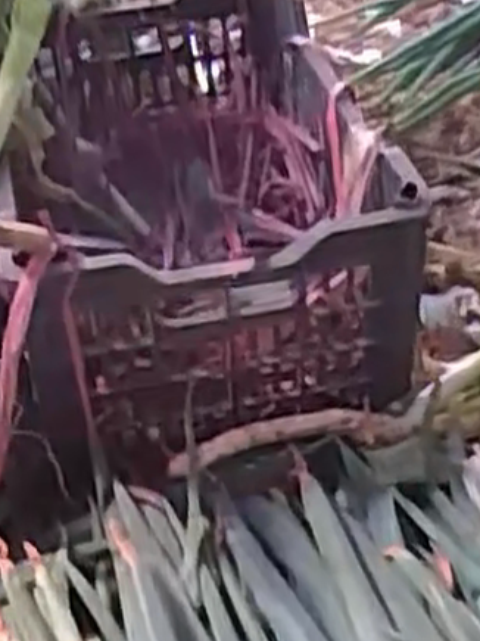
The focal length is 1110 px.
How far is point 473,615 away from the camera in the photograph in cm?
82.0

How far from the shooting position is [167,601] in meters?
0.793

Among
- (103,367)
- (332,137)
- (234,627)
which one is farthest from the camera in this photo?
(332,137)

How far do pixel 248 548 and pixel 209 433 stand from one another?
13.2 centimetres

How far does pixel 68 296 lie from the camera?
82.8 centimetres

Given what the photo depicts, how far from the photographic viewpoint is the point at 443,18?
1.431 metres

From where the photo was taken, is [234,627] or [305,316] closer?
[234,627]

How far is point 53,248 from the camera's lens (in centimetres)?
78.5

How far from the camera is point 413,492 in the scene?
88.5 cm

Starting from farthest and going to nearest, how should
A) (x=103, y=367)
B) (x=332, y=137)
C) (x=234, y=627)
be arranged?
(x=332, y=137), (x=103, y=367), (x=234, y=627)

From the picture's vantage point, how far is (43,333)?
2.814 ft

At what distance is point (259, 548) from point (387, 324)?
225 mm

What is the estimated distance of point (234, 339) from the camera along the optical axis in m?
0.914

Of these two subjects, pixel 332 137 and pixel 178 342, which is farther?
pixel 332 137

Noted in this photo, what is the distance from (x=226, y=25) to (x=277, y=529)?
568 mm

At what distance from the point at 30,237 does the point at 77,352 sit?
137 millimetres

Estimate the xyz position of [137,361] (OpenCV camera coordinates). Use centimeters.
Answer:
(-8.4, 3.4, 91.1)

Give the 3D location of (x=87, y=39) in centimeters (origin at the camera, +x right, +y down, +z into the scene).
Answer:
(-16.4, -30.2, 120.9)

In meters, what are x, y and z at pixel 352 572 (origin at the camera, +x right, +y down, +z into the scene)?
(0.081, 0.182, 0.793)

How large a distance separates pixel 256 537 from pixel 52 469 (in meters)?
0.185

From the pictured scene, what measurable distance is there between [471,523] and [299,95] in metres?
0.577

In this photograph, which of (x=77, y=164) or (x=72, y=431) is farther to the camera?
(x=77, y=164)

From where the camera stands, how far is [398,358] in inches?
38.28
